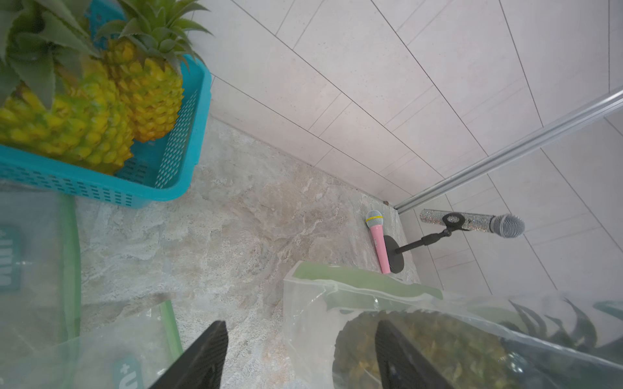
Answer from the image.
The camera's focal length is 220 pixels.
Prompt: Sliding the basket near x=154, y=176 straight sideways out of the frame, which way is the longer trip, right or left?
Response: Right.

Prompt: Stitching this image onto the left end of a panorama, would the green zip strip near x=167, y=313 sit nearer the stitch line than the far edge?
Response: No.

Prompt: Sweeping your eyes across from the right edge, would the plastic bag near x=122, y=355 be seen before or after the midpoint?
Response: After.

